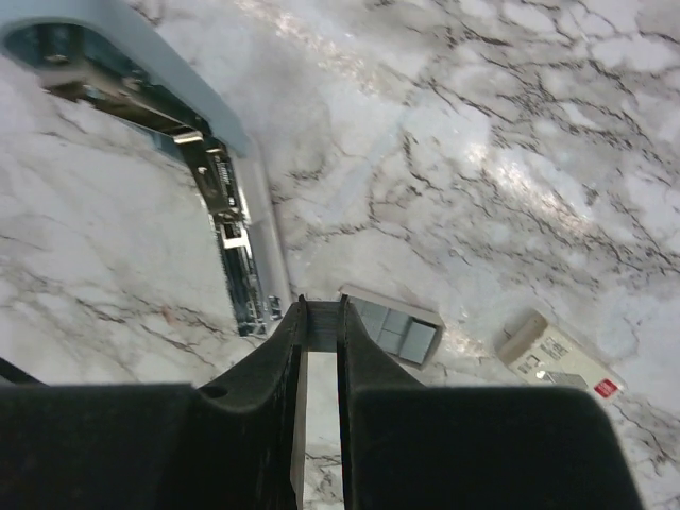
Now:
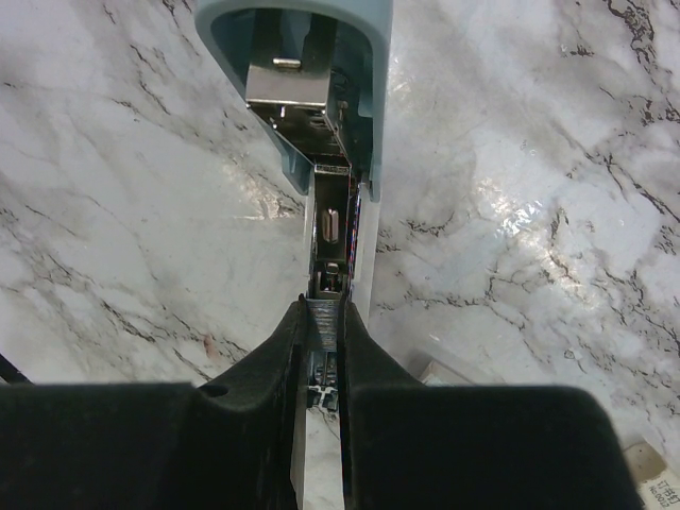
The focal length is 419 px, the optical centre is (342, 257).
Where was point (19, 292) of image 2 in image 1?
[11, 307]
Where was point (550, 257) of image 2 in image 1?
[412, 174]
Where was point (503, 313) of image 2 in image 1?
[388, 231]
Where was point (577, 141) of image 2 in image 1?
[403, 74]
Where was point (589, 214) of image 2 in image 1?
[431, 131]
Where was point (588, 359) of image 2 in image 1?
[469, 253]
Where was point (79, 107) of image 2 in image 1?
[17, 145]
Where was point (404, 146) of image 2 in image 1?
[270, 113]
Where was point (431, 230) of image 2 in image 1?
[311, 175]
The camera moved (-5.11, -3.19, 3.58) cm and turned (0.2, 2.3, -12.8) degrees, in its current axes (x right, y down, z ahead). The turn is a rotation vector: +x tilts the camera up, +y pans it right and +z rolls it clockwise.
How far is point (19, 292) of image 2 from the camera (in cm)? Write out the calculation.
Match in image 1: (11, 307)
Lens distortion: small
Without the rotation = (11, 307) rotated by (-0.2, -2.3, 12.8) degrees = (-20, 231)
Shift in y = 231 - 292 = -61 px
Pixels from centre = 231 - 257 = -26 px
Depth = (focal length * move down - pixels from centre * move ahead) / shift = (419 * (-3.19) - (-26) * 3.58) / (-61) = (-1336.61 - (-93.08)) / (-61) = -1243.53 / (-61) = 20.4 cm
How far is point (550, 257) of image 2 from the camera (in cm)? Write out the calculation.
Match in image 1: (412, 174)
Lens distortion: small
Without the rotation = (412, 174) rotated by (-0.2, -2.3, 12.8) degrees = (411, 192)
Shift in x = 411 - 550 = -139 px
Pixels from centre = 411 - 342 = 69 px
Depth = (focal length * move right - pixels from centre * move ahead) / shift = (419 * (-5.11) - 69 * 3.58) / (-139) = (-2141.09 - 247.02) / (-139) = -2388.11 / (-139) = 17.2 cm
